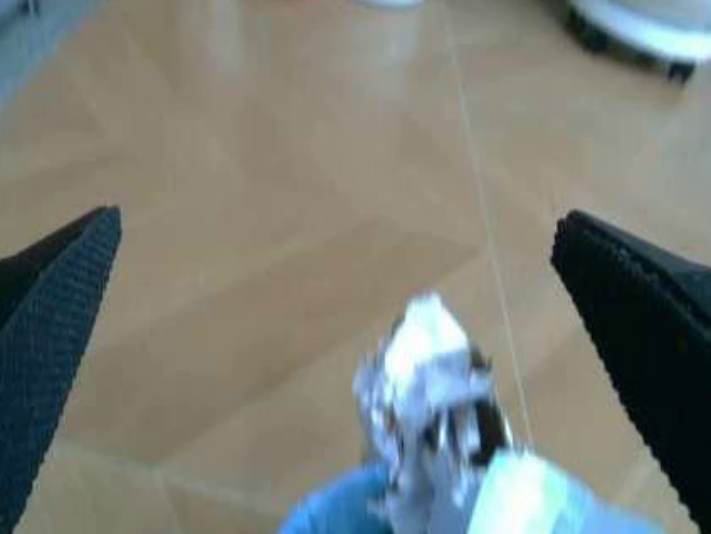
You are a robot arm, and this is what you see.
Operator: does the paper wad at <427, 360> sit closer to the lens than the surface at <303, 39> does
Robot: yes
